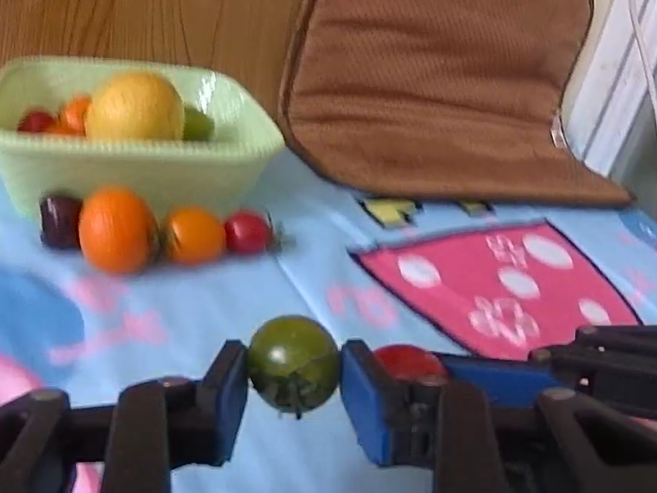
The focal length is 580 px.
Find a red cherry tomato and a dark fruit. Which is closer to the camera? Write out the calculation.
Red cherry tomato: pixel (247, 230), depth ≈ 30.1 cm
Dark fruit: pixel (294, 357), depth ≈ 14.2 cm
Depths: 14.2 < 30.1
Answer: dark fruit
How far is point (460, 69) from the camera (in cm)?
56.0
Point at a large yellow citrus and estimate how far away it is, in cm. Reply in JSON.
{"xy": [134, 105], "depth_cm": 31.1}
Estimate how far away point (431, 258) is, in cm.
35.4
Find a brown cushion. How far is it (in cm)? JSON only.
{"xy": [436, 42], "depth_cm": 52.7}
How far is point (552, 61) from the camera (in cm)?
62.0
